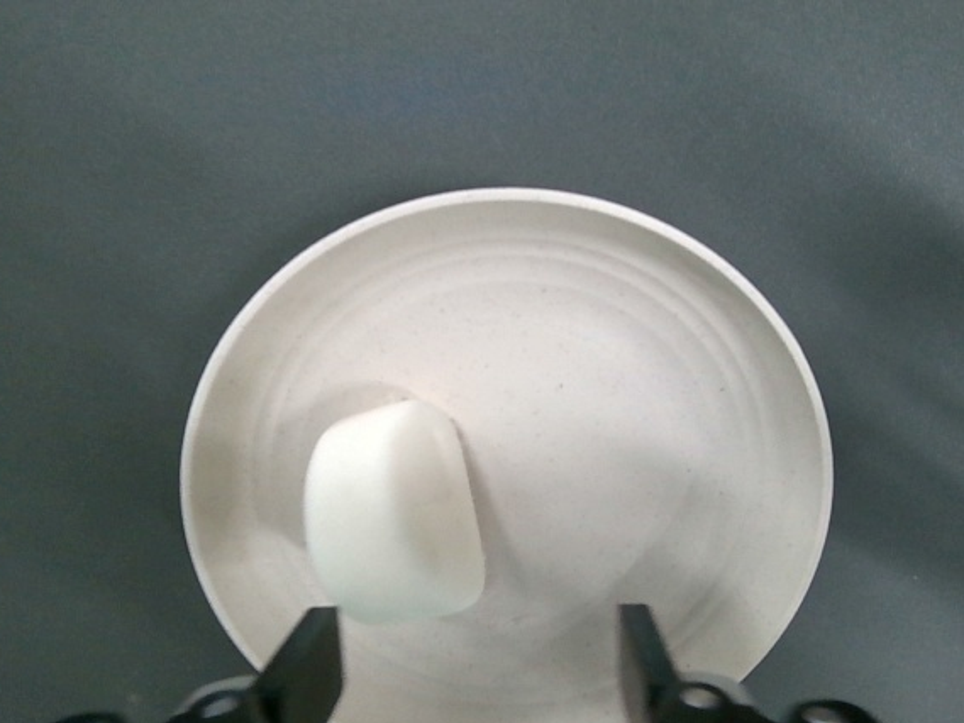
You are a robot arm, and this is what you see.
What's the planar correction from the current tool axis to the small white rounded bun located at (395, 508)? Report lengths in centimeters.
Left: 2.5cm; up: 3.4cm.
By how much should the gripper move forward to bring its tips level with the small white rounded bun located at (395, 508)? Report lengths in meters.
~0.021m.
